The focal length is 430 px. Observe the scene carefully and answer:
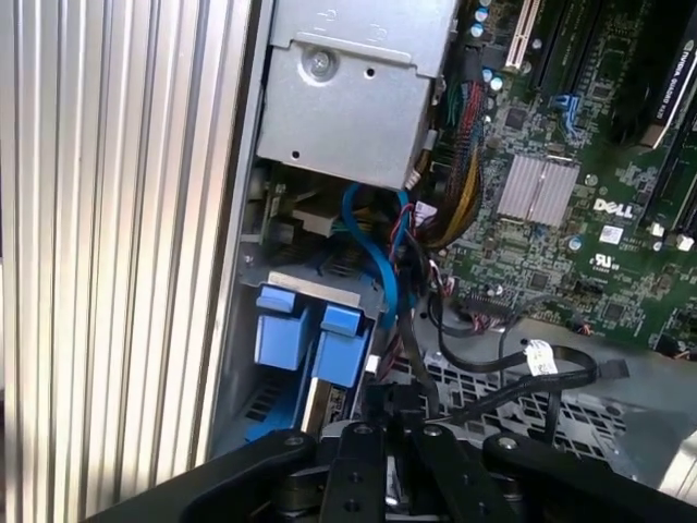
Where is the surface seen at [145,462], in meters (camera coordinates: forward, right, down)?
(0.450, -0.215, 0.207)

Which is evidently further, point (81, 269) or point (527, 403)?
point (81, 269)

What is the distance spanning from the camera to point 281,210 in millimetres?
222

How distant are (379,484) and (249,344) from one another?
18.2 centimetres

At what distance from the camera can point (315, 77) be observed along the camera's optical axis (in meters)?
0.168

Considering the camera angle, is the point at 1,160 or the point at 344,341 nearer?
the point at 344,341

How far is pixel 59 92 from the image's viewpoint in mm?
362

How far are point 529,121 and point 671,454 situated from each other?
0.222 metres

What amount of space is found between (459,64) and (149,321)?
0.342m

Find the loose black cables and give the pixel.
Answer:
(486, 366)

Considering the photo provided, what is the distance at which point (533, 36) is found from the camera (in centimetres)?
27.0

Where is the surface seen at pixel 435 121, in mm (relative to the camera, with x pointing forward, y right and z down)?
(298, 59, -101)

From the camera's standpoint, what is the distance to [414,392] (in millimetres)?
148

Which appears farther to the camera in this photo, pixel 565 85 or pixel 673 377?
pixel 673 377

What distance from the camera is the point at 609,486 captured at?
3.33 inches

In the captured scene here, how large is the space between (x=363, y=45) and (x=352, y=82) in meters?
0.013

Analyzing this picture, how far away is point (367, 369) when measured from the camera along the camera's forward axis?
10.26 inches

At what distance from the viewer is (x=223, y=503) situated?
9.0cm
